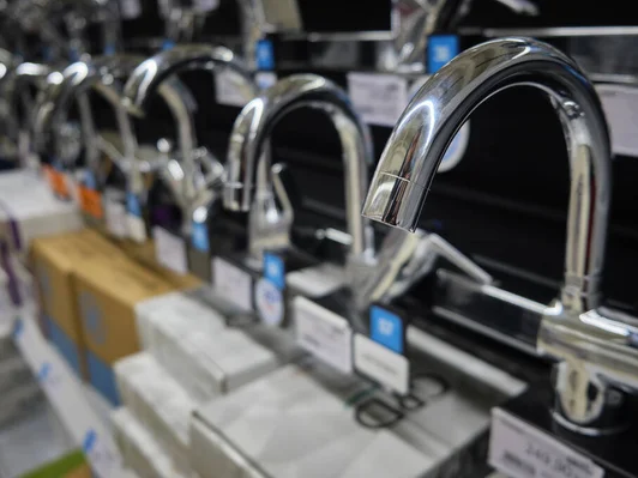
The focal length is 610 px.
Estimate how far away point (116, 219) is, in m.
1.145
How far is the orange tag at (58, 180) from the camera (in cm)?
147.7
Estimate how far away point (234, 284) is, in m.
0.845
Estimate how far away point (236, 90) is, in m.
1.034
